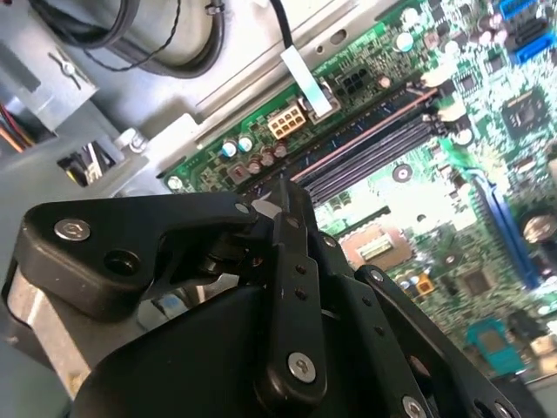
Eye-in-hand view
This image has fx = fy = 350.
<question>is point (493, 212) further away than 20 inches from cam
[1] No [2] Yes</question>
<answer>1</answer>
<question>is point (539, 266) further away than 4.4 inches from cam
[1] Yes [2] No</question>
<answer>1</answer>
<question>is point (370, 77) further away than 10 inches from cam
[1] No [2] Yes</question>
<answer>1</answer>
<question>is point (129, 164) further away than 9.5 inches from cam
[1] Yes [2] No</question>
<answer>2</answer>
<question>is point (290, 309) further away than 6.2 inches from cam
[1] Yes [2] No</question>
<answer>2</answer>
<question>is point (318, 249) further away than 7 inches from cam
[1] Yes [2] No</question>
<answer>2</answer>
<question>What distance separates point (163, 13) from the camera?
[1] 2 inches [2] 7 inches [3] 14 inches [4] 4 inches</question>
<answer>2</answer>
